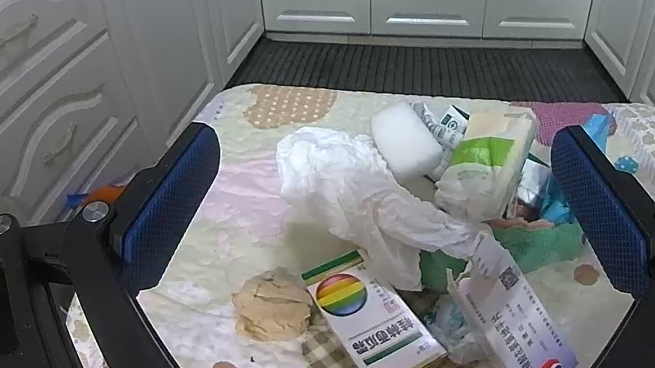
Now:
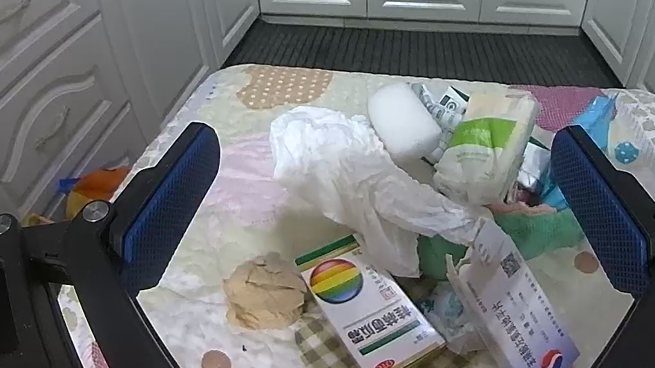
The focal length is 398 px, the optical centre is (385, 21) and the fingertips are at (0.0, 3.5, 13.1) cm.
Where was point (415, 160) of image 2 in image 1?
[417, 178]
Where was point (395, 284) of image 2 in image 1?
[398, 297]
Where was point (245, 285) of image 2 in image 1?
[253, 299]
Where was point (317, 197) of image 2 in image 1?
[323, 214]
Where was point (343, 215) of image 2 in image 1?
[348, 232]
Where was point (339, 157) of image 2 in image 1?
[344, 176]
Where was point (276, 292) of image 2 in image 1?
[283, 305]
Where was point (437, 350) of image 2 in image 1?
[439, 361]
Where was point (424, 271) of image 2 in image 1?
[426, 285]
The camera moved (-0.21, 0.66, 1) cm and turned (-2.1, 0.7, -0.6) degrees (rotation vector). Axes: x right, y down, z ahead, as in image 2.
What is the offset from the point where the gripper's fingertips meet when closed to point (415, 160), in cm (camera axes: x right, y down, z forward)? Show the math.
In image 1: (417, 178)
Lens distortion: small
With the camera's turn undone = (417, 178) rotated by (2.1, -0.7, 0.6) degrees = (410, 162)
Parallax in x = 410 − 415 = -5 px, too small to triangulate
Depth by eye ≈ 26.5 cm
Right of the camera ≈ 2.0 cm
Down from the camera ≈ 9.7 cm
From the fingertips = (right, down, depth) − fingertips = (2.0, 9.7, 26.5) − (0.0, 3.5, 13.1) = (2.0, 6.2, 13.4) cm
Would the fingertips close on that exact spot? no
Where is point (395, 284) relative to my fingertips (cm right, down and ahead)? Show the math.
In image 1: (398, 297)
Lens distortion: too large to triangulate
Depth by eye ≈ 20.7 cm
Right of the camera ≈ 0.6 cm
Down from the camera ≈ 16.4 cm
From the fingertips = (right, down, depth) − fingertips = (0.6, 16.4, 20.7) − (0.0, 3.5, 13.1) = (0.6, 12.9, 7.6) cm
Would the fingertips close on that exact spot? no
